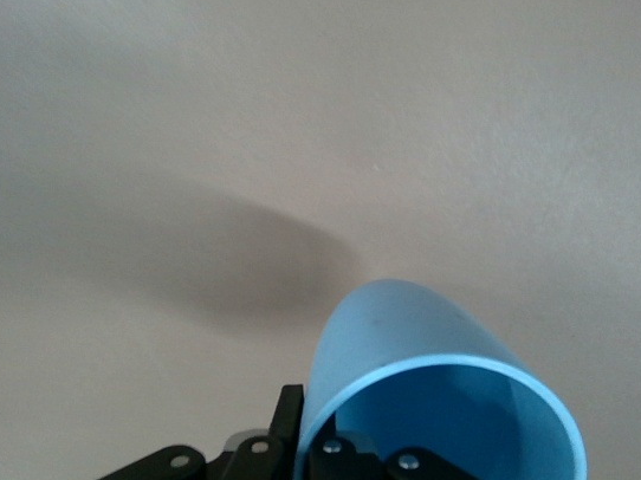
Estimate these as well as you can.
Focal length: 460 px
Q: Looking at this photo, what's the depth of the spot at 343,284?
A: 0.263 metres
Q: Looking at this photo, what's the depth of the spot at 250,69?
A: 0.235 metres
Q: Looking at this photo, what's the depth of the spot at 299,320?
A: 0.268 metres
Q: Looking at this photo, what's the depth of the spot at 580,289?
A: 0.265 metres
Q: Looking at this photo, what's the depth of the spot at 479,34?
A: 0.232 metres
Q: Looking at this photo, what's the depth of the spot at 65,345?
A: 0.270 metres
